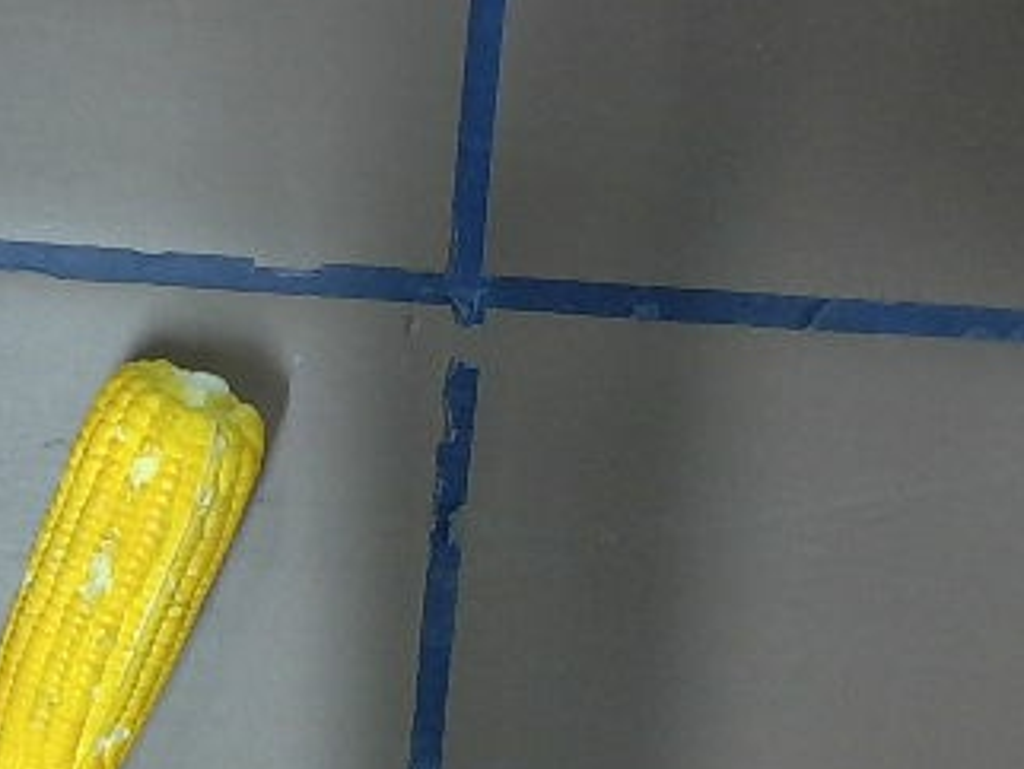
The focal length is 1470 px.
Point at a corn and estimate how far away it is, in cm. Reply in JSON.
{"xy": [166, 462], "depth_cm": 39.3}
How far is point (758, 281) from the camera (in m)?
0.43
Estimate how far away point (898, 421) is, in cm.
44.0
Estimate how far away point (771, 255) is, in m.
0.43
